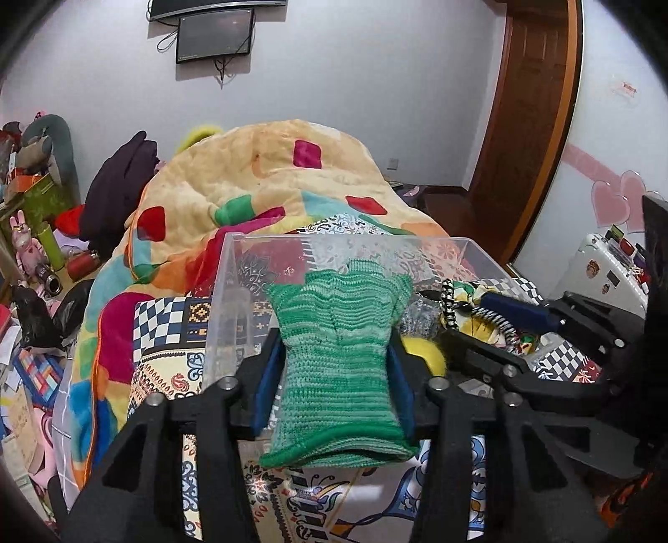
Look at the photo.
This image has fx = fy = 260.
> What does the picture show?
A robotic gripper holds a green textured fabric item over a clear plastic container, with a colourful blanket behind it.
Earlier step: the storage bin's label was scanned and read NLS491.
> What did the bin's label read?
The bin's label read NLS491.
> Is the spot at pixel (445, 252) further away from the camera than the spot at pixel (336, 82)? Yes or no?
no
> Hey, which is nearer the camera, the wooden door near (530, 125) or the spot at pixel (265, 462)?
spot at pixel (265, 462)
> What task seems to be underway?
Moving a green fabric item into or out of a clear bin
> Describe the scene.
A black two-fingered gripper holds a green knitted or mesh item above a clear plastic bin in a cluttered bedroom. A colourful blanket is heaped behind the bin, with assorted items piled on the left. A brown door and pink heart decorations are on the right.
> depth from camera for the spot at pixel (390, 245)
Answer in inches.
9.7
